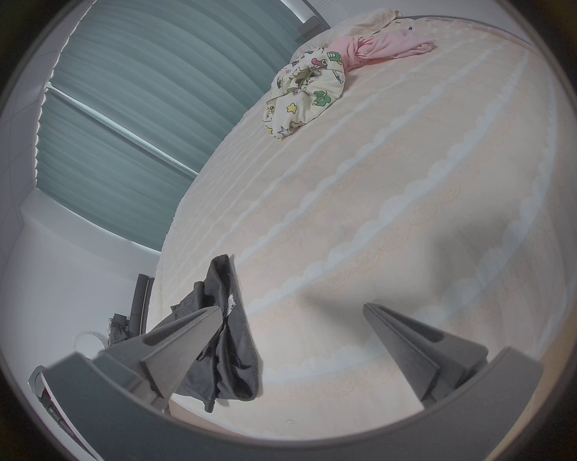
farther from lens, the point at (211, 169) or the point at (317, 159):
point at (211, 169)
Euclidean the point at (284, 286)–the point at (251, 366) (mm):
93
est. distance the point at (317, 159) to the point at (341, 239) (mm):
122
